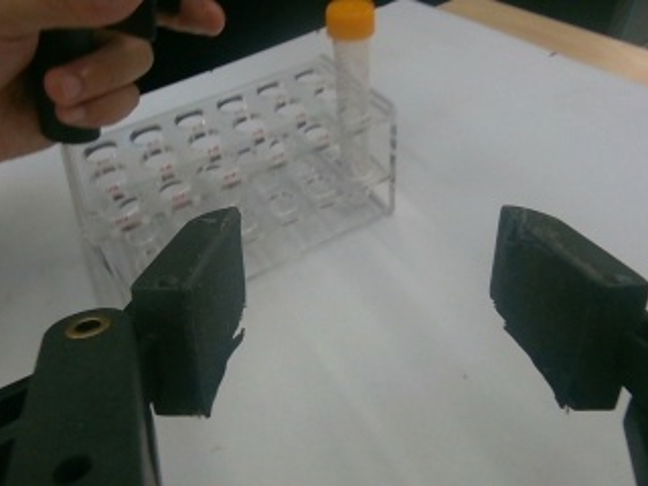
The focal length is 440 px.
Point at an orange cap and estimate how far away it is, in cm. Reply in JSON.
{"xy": [357, 31], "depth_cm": 18.4}
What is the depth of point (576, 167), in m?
0.285
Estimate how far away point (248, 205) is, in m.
0.220
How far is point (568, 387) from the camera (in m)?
0.078
